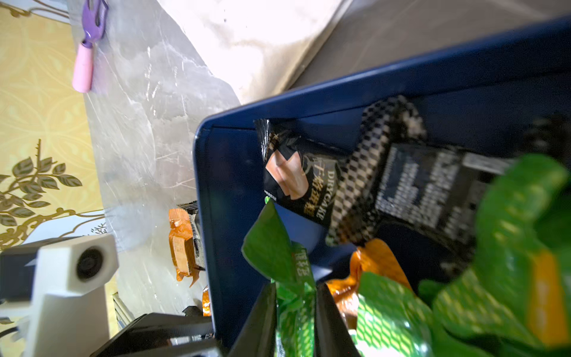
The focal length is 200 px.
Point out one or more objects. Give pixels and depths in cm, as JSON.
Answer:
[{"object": "green packet", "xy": [271, 253], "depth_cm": 9.9}]

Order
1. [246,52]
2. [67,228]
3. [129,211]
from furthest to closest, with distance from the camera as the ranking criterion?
1. [67,228]
2. [129,211]
3. [246,52]

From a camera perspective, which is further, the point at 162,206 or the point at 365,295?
the point at 162,206

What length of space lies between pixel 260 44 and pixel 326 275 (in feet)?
0.519

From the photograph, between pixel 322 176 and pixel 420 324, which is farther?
pixel 322 176

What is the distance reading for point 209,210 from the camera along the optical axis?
0.124 meters

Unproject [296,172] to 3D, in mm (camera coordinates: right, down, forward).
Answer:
(4, -3, 120)

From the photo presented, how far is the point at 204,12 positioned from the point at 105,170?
46.1 centimetres

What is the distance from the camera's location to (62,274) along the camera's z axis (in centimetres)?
12.5

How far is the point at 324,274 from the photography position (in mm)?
142

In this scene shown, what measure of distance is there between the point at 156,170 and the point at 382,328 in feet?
1.052

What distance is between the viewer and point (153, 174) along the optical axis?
303mm

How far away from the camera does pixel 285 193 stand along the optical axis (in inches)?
4.90

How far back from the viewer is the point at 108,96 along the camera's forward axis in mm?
372

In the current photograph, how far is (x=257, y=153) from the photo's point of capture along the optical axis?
14.6 centimetres

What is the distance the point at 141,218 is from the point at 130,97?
191mm

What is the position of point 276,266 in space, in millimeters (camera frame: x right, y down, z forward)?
(-7, 38, 95)

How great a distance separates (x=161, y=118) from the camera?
0.859 ft
